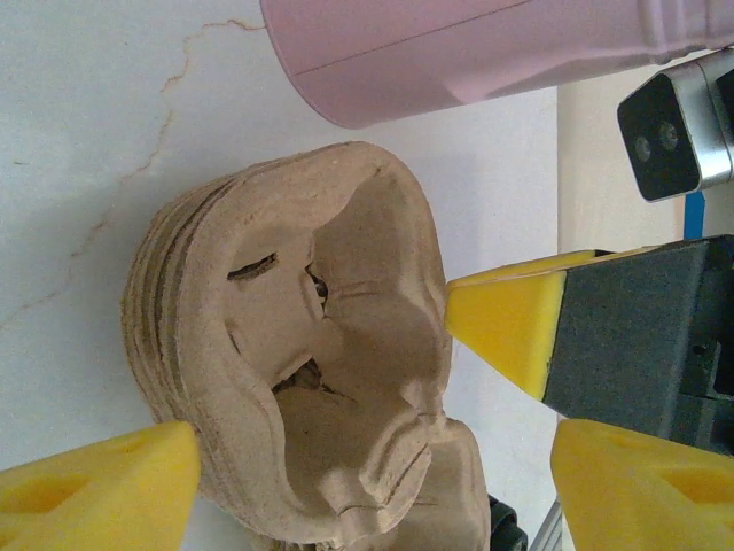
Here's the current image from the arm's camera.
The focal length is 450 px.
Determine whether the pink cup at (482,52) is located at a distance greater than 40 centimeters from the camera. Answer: No
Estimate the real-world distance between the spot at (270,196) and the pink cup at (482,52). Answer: Approx. 9.5 centimeters
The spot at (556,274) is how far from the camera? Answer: Approx. 12.0 centimeters
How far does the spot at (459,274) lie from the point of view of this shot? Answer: Approx. 34.1 centimeters
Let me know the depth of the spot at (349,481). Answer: Approx. 13.5 centimeters
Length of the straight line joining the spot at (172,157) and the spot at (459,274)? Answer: Approx. 23.3 centimeters
